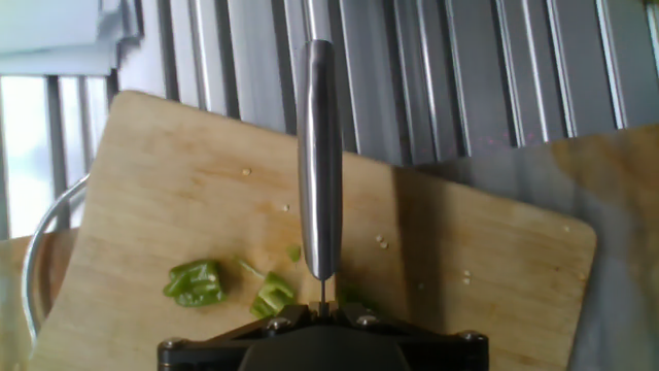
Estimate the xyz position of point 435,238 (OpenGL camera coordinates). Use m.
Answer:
(0.068, -0.038, -0.310)

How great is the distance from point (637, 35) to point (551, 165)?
0.399 ft

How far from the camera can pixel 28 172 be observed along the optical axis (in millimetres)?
315

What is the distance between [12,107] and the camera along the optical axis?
318 millimetres

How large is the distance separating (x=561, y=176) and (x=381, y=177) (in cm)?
13.5

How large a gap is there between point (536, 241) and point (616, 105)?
0.124 metres

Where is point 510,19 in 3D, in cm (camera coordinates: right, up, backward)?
(13.1, 12.0, -34.5)

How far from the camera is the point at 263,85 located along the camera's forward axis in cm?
33.0

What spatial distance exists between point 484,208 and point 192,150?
0.198 meters

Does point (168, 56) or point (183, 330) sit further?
point (168, 56)

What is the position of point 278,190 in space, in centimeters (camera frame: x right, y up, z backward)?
(-3.5, -0.6, -30.6)

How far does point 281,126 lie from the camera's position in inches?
12.91

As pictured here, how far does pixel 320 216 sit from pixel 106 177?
7.74 inches

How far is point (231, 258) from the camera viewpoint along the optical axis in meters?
0.301

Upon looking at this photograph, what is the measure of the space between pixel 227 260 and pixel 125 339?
0.260 feet

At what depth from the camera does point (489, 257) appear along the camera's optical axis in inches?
12.25

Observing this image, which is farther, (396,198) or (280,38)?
(280,38)

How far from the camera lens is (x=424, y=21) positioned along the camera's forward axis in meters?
0.341

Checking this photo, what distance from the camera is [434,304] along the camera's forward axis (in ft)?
1.007

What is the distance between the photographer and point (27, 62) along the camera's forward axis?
316 mm
